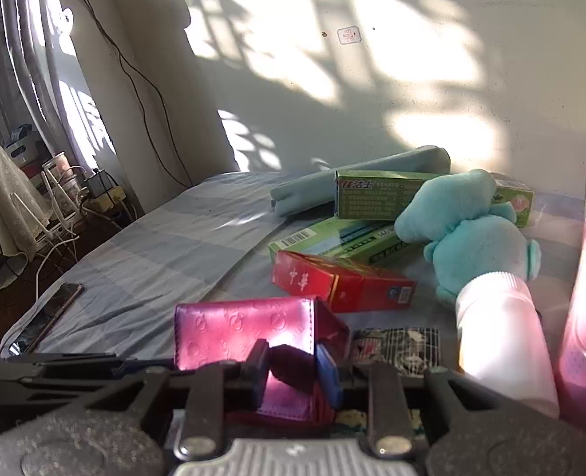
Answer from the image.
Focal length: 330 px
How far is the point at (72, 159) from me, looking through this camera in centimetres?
around 93.1 centimeters
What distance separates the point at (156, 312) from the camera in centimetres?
around 32.2 centimeters
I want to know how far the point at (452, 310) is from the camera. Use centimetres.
around 21.2 centimeters
